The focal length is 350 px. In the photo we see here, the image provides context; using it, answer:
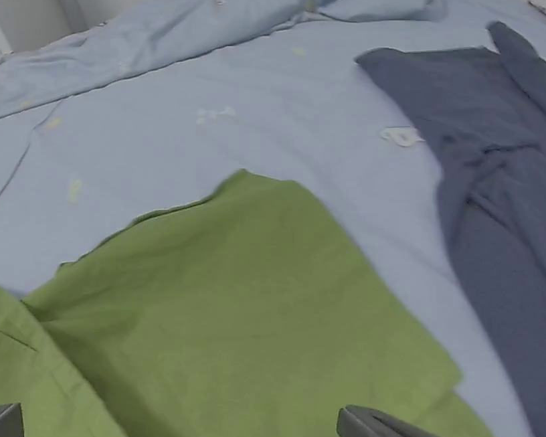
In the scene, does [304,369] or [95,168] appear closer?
[304,369]

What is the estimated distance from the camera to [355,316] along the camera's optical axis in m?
0.222

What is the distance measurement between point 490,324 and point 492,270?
4.3 cm

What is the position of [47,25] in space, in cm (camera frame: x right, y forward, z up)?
(-90.7, 116.9, 86.1)

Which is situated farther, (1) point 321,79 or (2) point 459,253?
(1) point 321,79

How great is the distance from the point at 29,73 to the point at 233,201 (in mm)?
689

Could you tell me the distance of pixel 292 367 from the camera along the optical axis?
20.1cm

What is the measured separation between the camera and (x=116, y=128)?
17.58 inches

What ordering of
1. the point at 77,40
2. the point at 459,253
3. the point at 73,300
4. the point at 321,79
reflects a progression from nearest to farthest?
the point at 73,300 < the point at 459,253 < the point at 321,79 < the point at 77,40

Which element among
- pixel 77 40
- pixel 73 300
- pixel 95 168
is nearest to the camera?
pixel 73 300

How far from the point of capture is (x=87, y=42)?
0.650 metres

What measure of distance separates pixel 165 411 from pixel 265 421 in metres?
0.060

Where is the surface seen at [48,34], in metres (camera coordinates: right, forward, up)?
(-0.903, 1.178, 0.821)

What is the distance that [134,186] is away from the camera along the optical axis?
1.150 feet

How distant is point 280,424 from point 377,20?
2.226 ft

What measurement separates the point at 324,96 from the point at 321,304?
0.291 metres

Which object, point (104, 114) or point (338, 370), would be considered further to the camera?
point (104, 114)

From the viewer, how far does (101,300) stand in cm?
22.6

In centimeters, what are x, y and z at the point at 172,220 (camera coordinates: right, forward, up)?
(-7.6, 25.6, -0.1)

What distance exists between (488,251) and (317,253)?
13.2 cm

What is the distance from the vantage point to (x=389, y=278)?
0.250 meters

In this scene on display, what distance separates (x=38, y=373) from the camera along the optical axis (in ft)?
0.572

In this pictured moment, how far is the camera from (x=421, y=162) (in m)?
0.334
